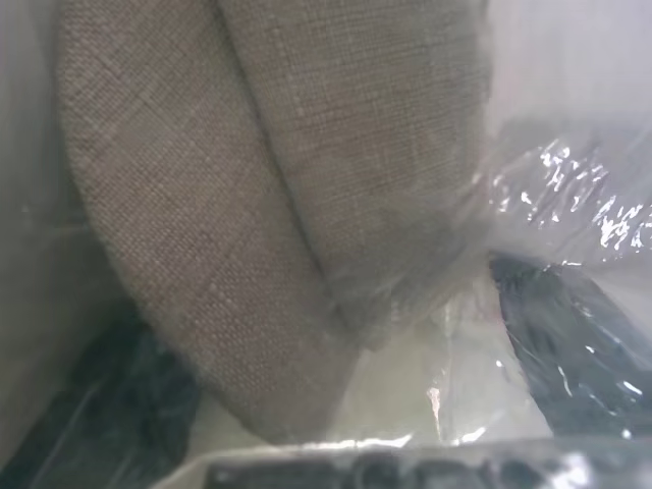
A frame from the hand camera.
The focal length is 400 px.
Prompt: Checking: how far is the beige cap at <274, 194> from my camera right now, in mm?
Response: 68 mm

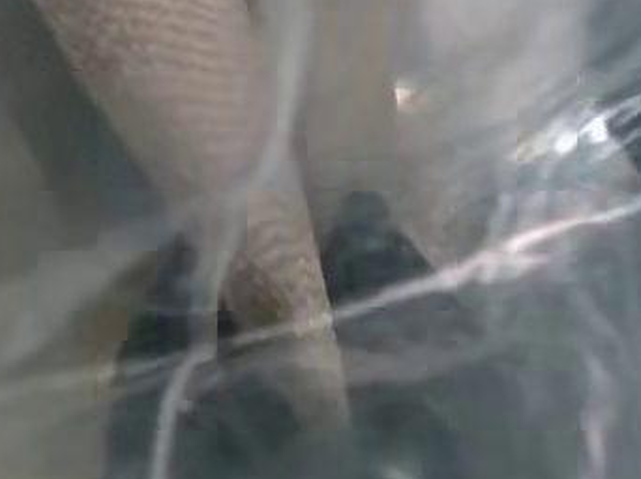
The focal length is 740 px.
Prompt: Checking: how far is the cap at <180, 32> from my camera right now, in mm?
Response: 75 mm

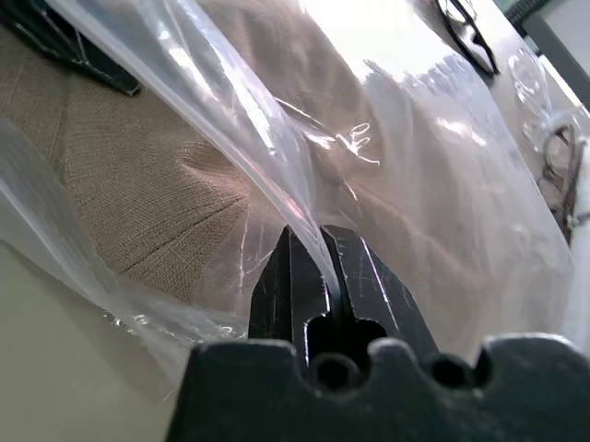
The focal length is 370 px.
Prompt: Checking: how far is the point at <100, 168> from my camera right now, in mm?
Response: 141 mm

